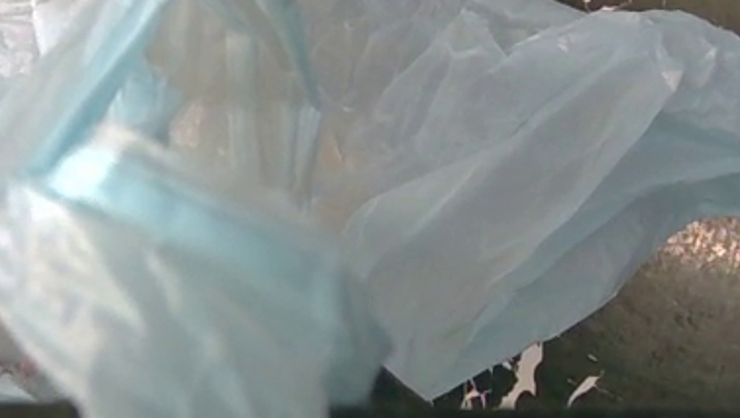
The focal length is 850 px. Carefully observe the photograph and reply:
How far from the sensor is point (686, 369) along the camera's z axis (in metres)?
0.342

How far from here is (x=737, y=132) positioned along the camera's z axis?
273 mm

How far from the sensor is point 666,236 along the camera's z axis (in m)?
0.311

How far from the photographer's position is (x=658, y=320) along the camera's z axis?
1.127 feet

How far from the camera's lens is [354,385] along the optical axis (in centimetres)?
8.7

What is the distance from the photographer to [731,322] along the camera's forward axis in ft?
1.083

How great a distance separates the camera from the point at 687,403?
1.130 feet

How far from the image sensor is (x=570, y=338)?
1.189 ft

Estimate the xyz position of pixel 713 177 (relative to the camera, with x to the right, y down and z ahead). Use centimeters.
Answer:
(10.8, -1.1, 28.5)

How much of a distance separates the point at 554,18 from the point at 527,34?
1.8cm

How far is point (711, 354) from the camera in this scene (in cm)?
33.6

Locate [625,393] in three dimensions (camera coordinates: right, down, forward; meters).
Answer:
(0.099, 0.072, 0.356)

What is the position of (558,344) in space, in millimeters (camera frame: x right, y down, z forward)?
(75, 55, 366)
